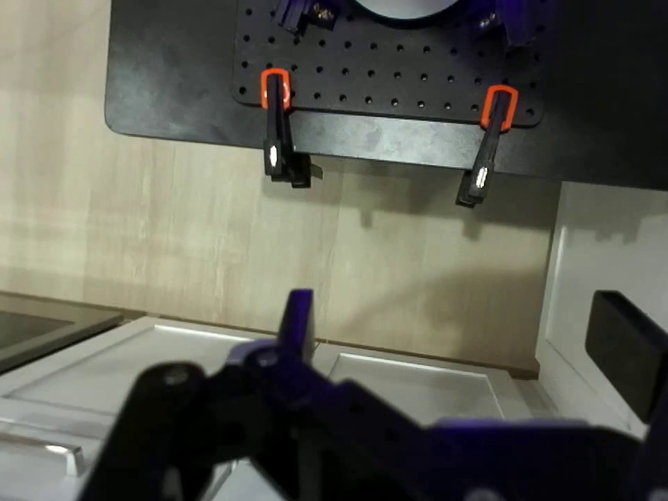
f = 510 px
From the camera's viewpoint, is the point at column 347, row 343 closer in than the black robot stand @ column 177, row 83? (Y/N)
N
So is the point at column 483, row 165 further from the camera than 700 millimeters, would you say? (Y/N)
N
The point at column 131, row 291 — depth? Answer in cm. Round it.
138 centimeters
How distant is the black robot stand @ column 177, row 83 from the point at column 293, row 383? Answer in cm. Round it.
49 centimeters
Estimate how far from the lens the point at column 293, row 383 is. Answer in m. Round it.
0.11 meters
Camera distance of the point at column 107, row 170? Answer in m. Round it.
1.37 meters
